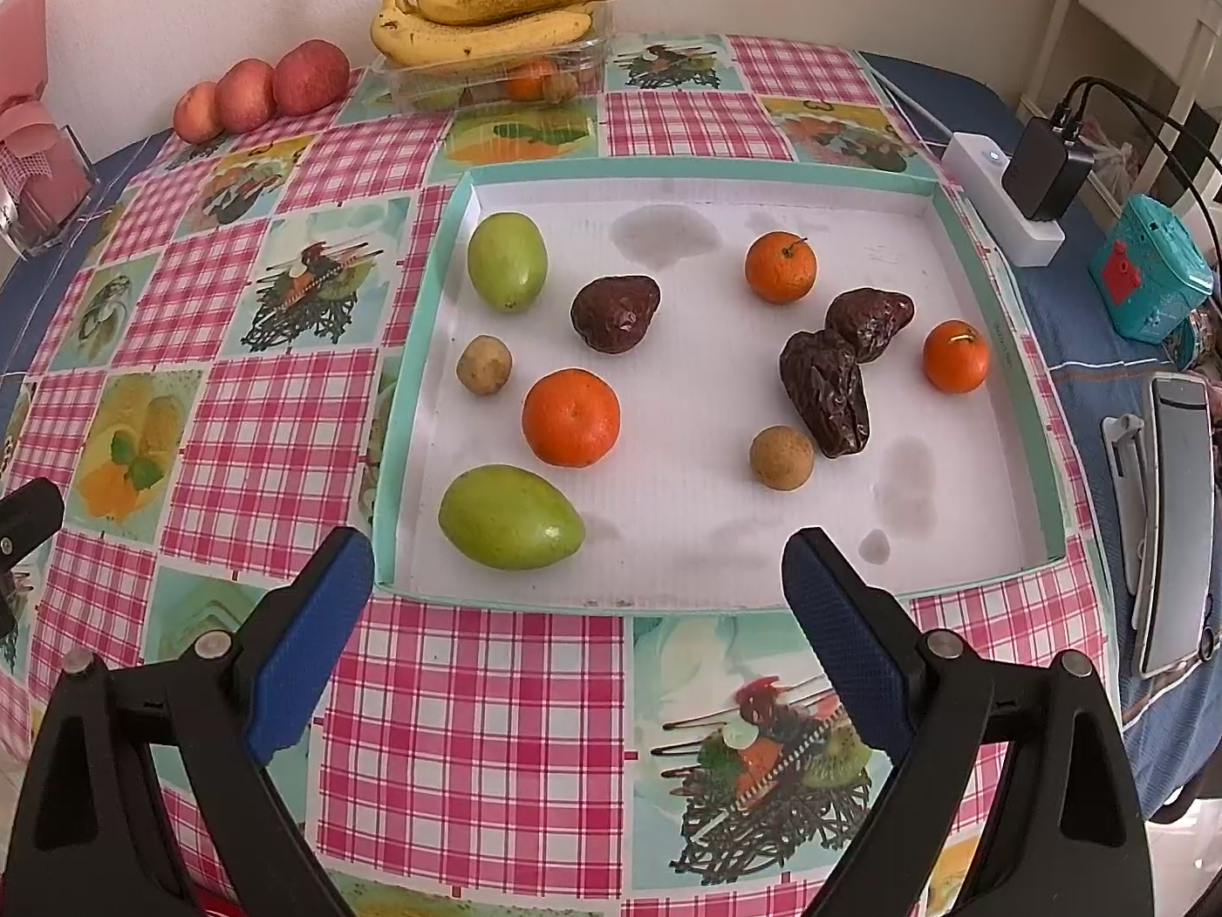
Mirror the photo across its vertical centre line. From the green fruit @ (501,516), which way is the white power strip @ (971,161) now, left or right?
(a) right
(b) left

b

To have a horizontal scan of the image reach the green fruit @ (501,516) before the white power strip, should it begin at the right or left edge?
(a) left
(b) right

a

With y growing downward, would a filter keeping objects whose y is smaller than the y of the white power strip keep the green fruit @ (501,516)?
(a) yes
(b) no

b

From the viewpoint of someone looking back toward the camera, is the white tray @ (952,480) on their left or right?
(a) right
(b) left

b

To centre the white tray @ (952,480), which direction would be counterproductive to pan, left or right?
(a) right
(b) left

b

